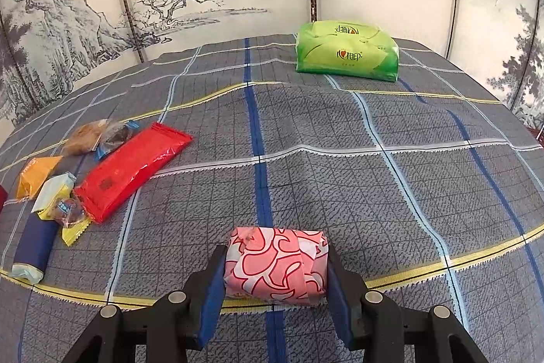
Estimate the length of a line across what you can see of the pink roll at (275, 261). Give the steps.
True size ≈ 3.5 cm
Opposite edges: (273, 301), (278, 228)
Size in the image = √((278 - 273)² + (301 - 228)²) = 73 px
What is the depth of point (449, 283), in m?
0.11
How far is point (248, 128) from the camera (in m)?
0.21
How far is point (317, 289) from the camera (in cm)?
9.9
